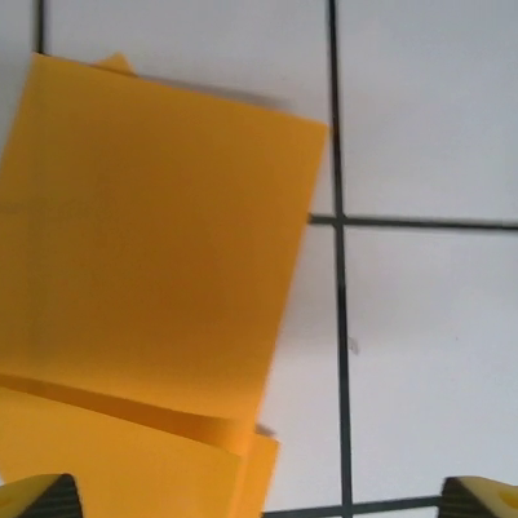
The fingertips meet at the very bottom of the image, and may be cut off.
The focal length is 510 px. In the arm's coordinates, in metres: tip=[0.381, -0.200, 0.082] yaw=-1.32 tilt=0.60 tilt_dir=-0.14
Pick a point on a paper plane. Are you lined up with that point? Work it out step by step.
Paper plane: pixel (132, 284)
Spot straight below the gripper: (203, 443)
Offset right in the image ≈ -0.023 m
Offset up in the image ≈ 0.049 m
Image right, in the arm's axes = (cos(yaw), sin(yaw)) = (cos(-1.32), sin(-1.32)) = (0.248, -0.969)
Image up, in the arm's axes = (-sin(yaw), cos(yaw)) = (0.969, 0.248)
Move = offset right × image right + offset up × image up = -0.023 × (0.248, -0.969) + 0.049 × (0.969, 0.248) = (0.042, 0.034) m
New position = tip + move = (0.381, -0.200) + (0.042, 0.034) = (0.423, -0.166) m
Distance to move = √(0.042² + 0.034²) = 0.054 m
Lined up (within 0.02 m)? 0.054 ≥ 0.02, so no
